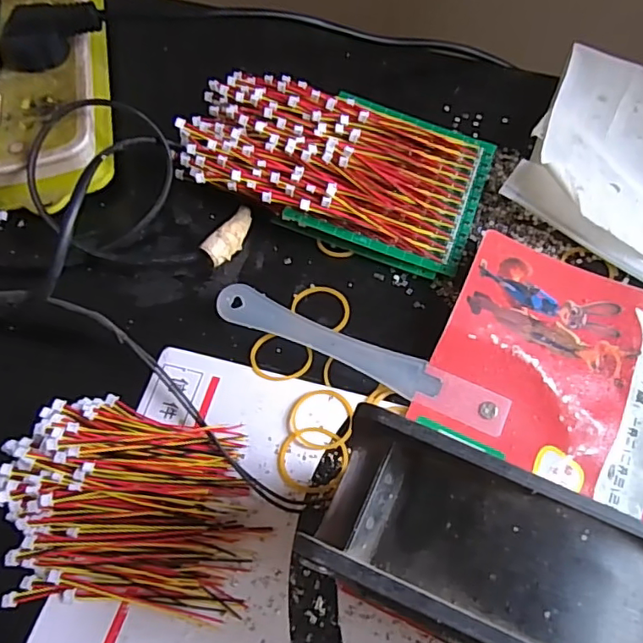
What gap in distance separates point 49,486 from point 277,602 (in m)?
0.109

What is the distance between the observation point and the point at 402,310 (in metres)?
0.290

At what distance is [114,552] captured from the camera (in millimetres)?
232

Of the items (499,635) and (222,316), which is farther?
(222,316)

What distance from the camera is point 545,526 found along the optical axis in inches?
4.79

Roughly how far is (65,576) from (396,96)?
1.086ft

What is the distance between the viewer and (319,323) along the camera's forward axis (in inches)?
11.23

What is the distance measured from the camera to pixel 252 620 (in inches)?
8.70

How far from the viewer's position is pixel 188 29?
396 mm

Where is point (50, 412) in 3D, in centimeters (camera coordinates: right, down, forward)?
(-12.3, 4.2, 25.8)

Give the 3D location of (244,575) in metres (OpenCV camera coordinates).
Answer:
(-0.032, 0.107, 0.229)

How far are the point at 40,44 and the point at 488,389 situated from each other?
0.307m

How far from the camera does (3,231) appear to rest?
324 mm

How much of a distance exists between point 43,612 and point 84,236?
0.186 meters

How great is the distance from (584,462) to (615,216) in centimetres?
13.7

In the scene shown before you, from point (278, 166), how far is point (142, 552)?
0.652 ft

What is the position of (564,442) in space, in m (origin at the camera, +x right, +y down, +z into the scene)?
(0.115, 0.057, 0.245)

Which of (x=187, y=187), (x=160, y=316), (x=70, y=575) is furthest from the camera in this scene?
(x=187, y=187)

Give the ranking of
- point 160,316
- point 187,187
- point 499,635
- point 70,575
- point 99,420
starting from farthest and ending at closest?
point 187,187, point 160,316, point 99,420, point 70,575, point 499,635

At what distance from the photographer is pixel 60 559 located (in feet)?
0.756

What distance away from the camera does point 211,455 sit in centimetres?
24.7

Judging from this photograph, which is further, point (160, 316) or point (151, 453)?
point (160, 316)

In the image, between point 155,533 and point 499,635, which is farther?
point 155,533
